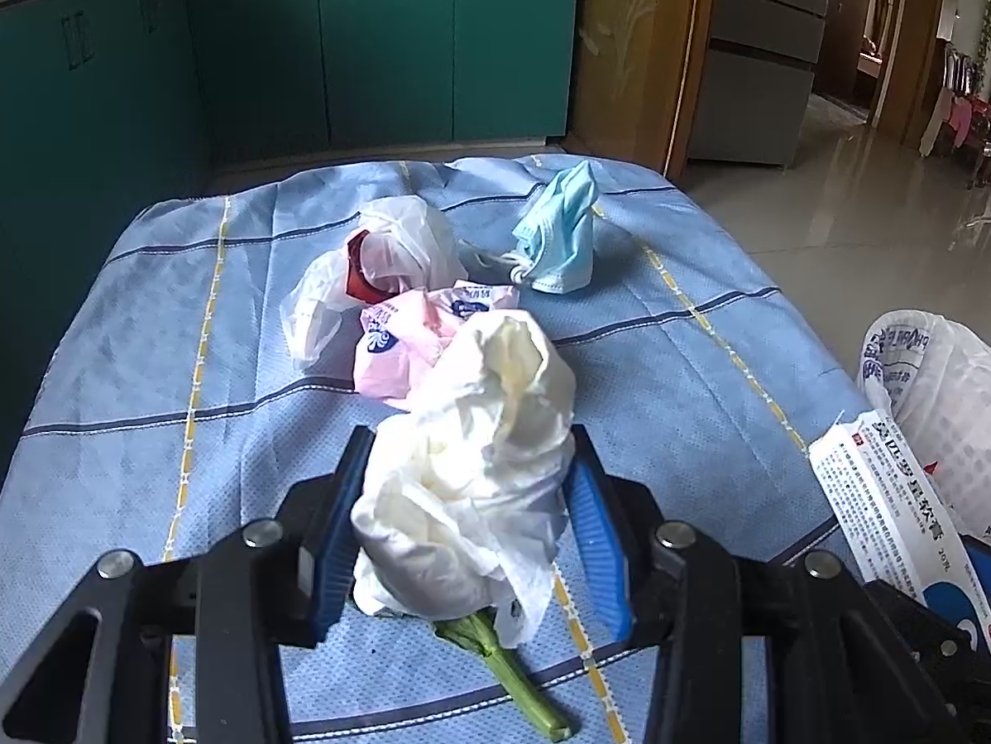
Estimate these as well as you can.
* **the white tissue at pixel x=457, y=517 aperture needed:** 4 centimeters
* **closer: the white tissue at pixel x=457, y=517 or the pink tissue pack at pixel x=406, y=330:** the white tissue
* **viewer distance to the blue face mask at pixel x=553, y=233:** 29 centimeters
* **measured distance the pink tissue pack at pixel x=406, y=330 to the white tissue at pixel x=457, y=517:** 13 centimeters
